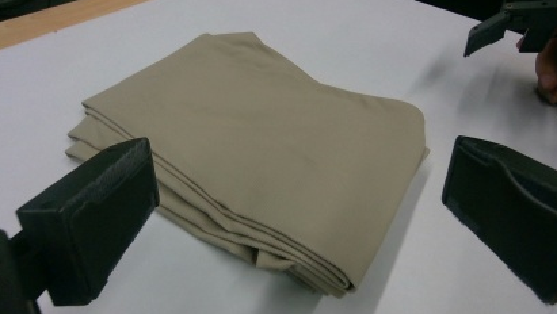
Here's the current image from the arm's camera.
What's the distance to the spot at pixel (38, 117) from the camera position?
[A] 226 mm
[B] 415 mm
[A]
How much larger is the depth of the spot at pixel (164, 282) than that of the spot at pixel (510, 183)?
[A] 47 mm
[B] 94 mm
[C] 24 mm
[B]
Estimate depth: the spot at pixel (487, 69).
[A] 338 mm
[B] 1478 mm
[C] 707 mm
[A]
